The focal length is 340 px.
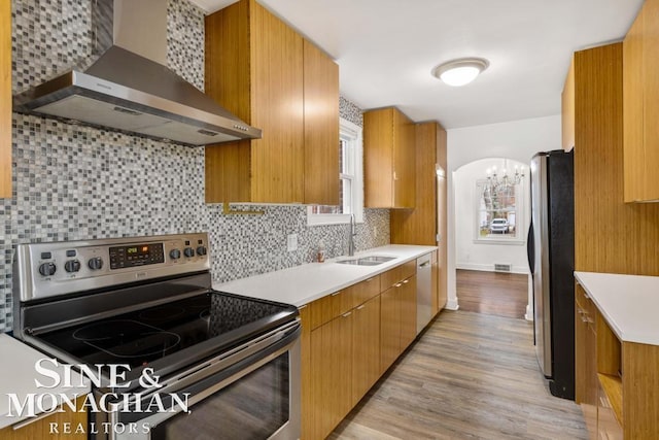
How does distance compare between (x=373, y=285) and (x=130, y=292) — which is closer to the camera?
(x=130, y=292)

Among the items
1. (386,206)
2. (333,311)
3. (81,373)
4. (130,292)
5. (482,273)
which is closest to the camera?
(81,373)

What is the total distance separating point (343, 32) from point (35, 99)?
1.68 meters

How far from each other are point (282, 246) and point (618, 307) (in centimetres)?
188

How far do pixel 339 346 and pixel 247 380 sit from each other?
0.87 metres

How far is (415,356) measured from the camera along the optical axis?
3.18 meters

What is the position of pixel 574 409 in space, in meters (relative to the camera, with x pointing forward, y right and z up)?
(2.36, 1.68, -1.30)

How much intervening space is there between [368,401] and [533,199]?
206 centimetres

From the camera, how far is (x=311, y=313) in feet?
5.72

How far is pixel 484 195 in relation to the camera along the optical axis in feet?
25.4

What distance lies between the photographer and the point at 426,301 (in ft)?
12.1

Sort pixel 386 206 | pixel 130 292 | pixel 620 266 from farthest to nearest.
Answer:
pixel 386 206
pixel 620 266
pixel 130 292

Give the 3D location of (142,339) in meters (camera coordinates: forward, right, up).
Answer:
(1.16, -0.63, -0.40)

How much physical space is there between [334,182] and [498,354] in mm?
2276

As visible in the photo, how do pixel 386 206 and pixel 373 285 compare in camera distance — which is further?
pixel 386 206

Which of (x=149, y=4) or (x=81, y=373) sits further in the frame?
(x=149, y=4)

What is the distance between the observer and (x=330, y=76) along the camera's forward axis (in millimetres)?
2451

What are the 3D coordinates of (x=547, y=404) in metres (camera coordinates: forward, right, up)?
(2.41, 1.53, -1.29)

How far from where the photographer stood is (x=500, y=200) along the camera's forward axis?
24.9 ft

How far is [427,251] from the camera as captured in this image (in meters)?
3.72

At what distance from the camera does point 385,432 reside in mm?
2102

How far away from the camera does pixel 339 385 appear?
2.02 m

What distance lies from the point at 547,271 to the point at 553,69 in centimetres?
158
